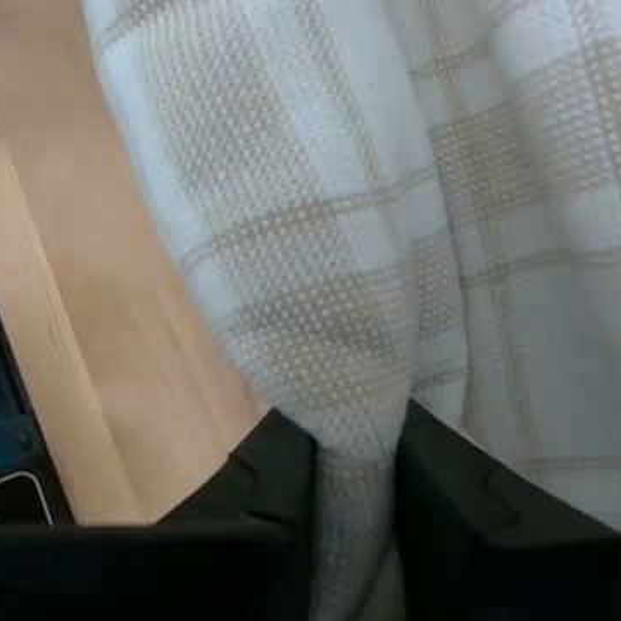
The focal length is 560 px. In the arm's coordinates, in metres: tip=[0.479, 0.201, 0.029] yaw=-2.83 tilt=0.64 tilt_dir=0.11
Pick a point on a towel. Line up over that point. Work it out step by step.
Towel: at (357, 454)
Going straight down, the gripper lands at: (406, 372)
Gap right in the image ~ 0.015 m, after correcting for the viewing angle (in raw pixels, the point is left of the landing spot)
Gap up in the image ~ 0.005 m, after correcting for the viewing angle (in raw pixels, the point is below the landing spot)
Image right, in the arm's axes = (cos(yaw), sin(yaw)) = (cos(-2.83), sin(-2.83)) = (-0.952, -0.307)
Image up, in the arm's axes = (-sin(yaw), cos(yaw)) = (0.307, -0.952)
Move = gap right * image right + gap up * image up = 0.015 * (-0.952, -0.307) + 0.005 * (0.307, -0.952) = (-0.013, -0.009) m
Goal = tip + move = (0.479, 0.201) + (-0.013, -0.009) = (0.466, 0.192) m
Length of the move = sqrt((-0.013)**2 + (-0.009)**2) = 0.016 m
Lined up before moving (within 0.02 m)? 0.016 < 0.02, so yes
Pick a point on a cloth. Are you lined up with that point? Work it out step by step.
Cloth: at (356, 492)
Going straight down, the gripper lands at: (406, 372)
Gap right in the image ~ 0.016 m, after correcting for the viewing angle (in raw pixels, the point is left of the landing spot)
Gap up in the image ~ -0.001 m
Image right, in the arm's axes = (cos(yaw), sin(yaw)) = (cos(-2.83), sin(-2.83)) = (-0.952, -0.307)
Image up, in the arm's axes = (-sin(yaw), cos(yaw)) = (0.307, -0.952)
Move = gap right * image right + gap up * image up = 0.016 * (-0.952, -0.307) + (-0.001) * (0.307, -0.952) = (-0.016, -0.004) m
Goal = tip + move = (0.479, 0.201) + (-0.016, -0.004) = (0.463, 0.197) m
Length of the move = sqrt((-0.016)**2 + (-0.004)**2) = 0.016 m
Lined up (within 0.02 m)? 0.016 < 0.02, so yes
